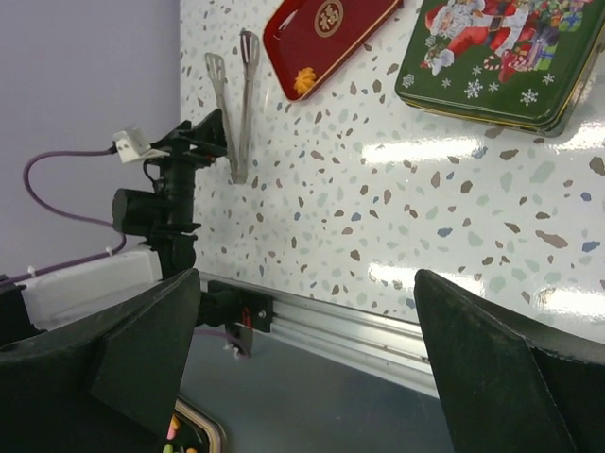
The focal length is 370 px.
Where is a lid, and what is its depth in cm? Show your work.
Position in the image: (490, 60)
Endpoints: (403, 63), (584, 63)
Span in the image = 584 − 403 = 181 px
Physical span ≈ 17.0 cm
Depth = focal length × physical span ÷ span in the image = 370 × 17.0 ÷ 181 = 34.8 cm
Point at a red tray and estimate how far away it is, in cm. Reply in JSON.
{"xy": [312, 35], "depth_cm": 58.7}
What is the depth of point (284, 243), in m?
0.66
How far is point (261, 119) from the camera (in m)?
0.68
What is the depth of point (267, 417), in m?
0.70
